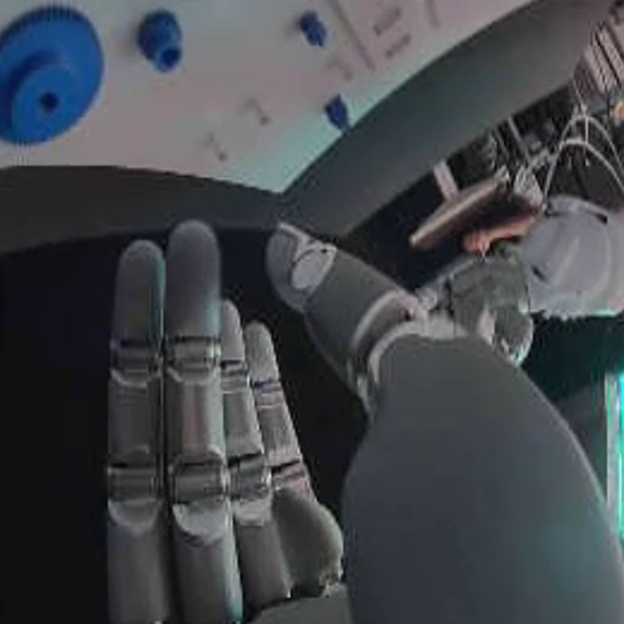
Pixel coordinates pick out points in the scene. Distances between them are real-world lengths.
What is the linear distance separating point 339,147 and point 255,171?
123 mm

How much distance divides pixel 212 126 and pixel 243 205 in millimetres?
154

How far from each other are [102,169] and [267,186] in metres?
0.191

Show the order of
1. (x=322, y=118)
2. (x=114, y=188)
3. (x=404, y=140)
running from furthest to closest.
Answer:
(x=404, y=140) > (x=322, y=118) > (x=114, y=188)

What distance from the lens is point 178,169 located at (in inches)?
9.89

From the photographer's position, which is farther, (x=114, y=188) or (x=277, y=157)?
(x=277, y=157)

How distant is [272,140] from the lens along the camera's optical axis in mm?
298

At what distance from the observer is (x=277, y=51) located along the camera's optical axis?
0.207 meters

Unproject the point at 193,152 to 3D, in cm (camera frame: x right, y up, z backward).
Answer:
(-9.4, 10.4, -24.7)

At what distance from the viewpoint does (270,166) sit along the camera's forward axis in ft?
1.096

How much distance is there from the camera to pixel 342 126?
29.6 cm

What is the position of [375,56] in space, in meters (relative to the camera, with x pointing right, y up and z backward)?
(0.049, 0.180, -0.255)

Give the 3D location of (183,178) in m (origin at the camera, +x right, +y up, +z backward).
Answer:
(-0.115, 0.099, -0.281)

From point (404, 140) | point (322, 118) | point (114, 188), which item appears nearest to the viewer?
point (114, 188)

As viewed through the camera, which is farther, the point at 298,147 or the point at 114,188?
the point at 298,147

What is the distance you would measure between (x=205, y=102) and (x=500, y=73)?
404 mm

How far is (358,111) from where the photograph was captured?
1.088 feet

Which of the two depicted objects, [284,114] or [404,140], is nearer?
[284,114]

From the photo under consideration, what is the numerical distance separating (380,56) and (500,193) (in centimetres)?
150.1

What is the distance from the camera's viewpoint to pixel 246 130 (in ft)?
0.869

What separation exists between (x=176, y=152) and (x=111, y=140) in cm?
5.7

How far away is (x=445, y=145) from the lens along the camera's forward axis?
22.38 inches

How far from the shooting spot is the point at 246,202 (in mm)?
389
